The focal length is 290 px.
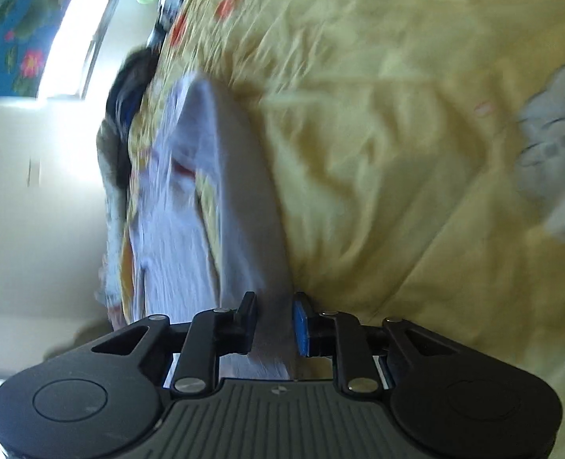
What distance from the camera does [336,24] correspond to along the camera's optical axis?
0.476 feet

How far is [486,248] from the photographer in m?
0.09

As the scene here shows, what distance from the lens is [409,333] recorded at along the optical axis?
8.1 centimetres

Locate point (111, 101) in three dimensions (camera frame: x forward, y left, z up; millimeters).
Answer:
(737, 526, 398)

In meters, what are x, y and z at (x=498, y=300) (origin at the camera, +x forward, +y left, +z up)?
(0.079, -0.074, -0.024)

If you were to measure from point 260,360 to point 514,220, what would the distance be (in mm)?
143

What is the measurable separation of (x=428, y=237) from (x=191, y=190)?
27.7 cm

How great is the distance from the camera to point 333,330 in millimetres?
91

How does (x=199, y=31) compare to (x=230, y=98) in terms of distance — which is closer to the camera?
(x=230, y=98)

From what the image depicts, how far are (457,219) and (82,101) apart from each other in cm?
239.6

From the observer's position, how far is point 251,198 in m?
0.16

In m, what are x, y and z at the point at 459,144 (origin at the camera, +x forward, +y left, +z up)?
(0.093, -0.066, 0.032)

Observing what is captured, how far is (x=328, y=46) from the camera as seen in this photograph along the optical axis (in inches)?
5.97

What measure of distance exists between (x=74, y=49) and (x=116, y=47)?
0.35 m

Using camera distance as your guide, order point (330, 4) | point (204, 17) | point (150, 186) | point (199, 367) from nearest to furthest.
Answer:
point (199, 367), point (330, 4), point (204, 17), point (150, 186)

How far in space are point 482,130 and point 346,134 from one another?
0.07 m

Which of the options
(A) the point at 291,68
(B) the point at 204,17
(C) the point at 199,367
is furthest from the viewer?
(B) the point at 204,17

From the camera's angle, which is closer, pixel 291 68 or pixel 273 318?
pixel 273 318

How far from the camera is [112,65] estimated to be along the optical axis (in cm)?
170.2

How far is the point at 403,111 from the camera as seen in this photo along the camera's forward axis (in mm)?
113

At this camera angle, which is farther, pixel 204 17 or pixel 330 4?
pixel 204 17

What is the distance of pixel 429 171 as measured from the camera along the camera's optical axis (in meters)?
0.10

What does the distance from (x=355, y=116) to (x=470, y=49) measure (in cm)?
6.7
